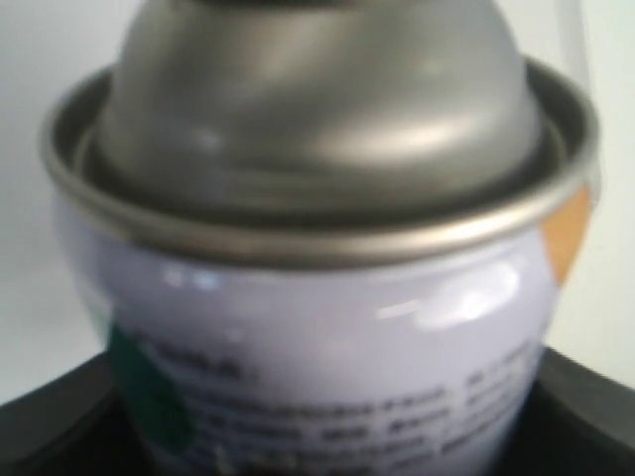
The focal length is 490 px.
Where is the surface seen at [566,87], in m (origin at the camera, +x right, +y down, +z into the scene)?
(0.172, -0.089, 0.340)

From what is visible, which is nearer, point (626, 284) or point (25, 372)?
point (25, 372)

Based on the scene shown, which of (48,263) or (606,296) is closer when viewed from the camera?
(48,263)

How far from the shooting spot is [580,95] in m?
0.348

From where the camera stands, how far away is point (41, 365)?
0.587 feet

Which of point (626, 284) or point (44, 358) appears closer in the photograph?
point (44, 358)

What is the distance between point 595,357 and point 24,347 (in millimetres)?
386

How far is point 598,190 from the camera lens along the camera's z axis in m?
0.373

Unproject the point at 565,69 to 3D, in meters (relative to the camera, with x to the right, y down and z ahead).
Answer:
(0.171, -0.102, 0.340)

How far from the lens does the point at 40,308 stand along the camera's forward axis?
0.584 feet

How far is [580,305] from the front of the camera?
1.205ft

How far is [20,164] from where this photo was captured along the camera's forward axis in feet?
0.567

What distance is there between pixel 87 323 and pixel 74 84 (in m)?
0.090

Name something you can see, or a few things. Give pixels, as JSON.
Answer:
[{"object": "spray can", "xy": [328, 328]}]

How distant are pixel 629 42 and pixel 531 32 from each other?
5.11 inches

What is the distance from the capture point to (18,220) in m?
0.173

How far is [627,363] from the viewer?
1.346ft

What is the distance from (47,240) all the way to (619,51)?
0.413 meters
